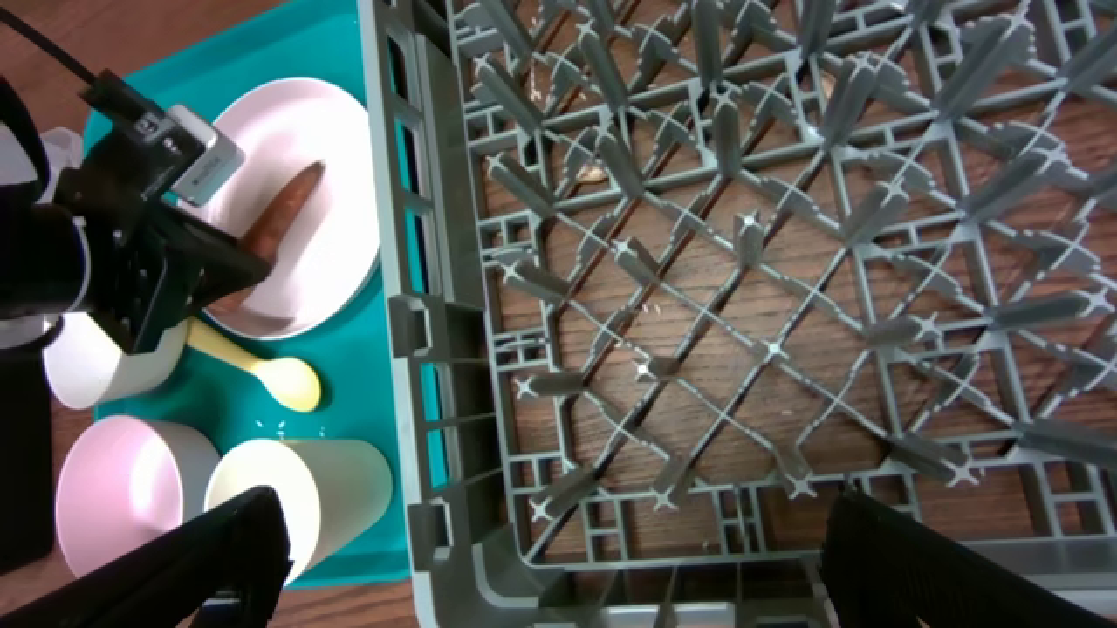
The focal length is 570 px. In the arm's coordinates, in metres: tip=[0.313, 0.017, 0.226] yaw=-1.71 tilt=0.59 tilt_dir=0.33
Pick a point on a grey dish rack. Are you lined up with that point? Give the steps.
Grey dish rack: pixel (698, 262)
Where the gripper would land: (675, 412)
Error right in the picture ≈ 0.014 m
Error up in the picture ≈ 0.083 m
Picture right, in the arm's axes = (cos(yaw), sin(yaw)) = (cos(-1.71), sin(-1.71)) = (-0.139, -0.990)
Picture up, in the arm's axes = (-sin(yaw), cos(yaw)) = (0.990, -0.139)
Move = error right × picture right + error up × picture up = 0.014 × (-0.139, -0.990) + 0.083 × (0.990, -0.139) = (0.080, -0.025) m
Target = tip + move = (0.313, 0.017) + (0.080, -0.025) = (0.393, -0.008) m
Length of the move = √(0.080² + (-0.025)²) = 0.084 m
Lined up (within 0.02 m)? 0.084 ≥ 0.02, so no
